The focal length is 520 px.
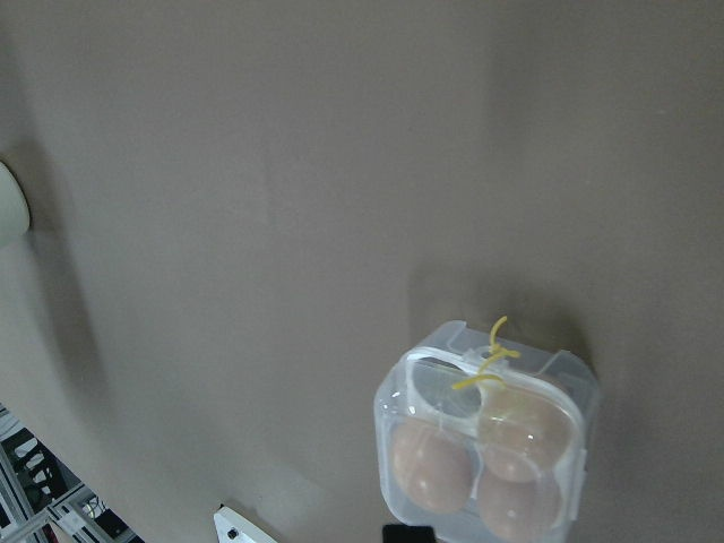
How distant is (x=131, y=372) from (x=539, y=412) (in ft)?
1.766

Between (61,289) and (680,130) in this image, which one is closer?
(680,130)

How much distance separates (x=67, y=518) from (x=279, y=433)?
1.534m

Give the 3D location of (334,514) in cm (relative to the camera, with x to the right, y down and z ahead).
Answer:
(-2.6, 22.1, 47.4)

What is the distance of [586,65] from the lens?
8.08 inches

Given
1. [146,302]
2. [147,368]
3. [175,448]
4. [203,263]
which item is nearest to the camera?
[203,263]

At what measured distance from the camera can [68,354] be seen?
0.756 meters

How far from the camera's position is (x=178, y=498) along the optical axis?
2.365ft

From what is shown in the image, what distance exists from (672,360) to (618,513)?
0.347 feet

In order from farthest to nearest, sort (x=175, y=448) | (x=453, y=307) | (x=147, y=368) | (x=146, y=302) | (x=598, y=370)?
(x=175, y=448)
(x=147, y=368)
(x=146, y=302)
(x=453, y=307)
(x=598, y=370)

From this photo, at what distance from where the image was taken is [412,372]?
0.958ft

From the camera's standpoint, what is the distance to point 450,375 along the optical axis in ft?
0.940

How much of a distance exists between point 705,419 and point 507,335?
0.312ft

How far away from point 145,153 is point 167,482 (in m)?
0.498

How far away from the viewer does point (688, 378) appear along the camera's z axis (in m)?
0.231

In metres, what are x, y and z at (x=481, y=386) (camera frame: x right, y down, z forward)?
(0.059, 0.059, 0.264)

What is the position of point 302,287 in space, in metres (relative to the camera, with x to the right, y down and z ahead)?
(-0.043, 0.013, 0.368)

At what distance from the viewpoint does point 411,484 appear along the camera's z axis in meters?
0.282

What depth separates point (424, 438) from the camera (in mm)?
281

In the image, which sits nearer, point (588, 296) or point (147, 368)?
point (588, 296)

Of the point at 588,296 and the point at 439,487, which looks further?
the point at 439,487

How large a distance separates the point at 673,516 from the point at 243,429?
1.216ft

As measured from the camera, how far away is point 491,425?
0.244 metres
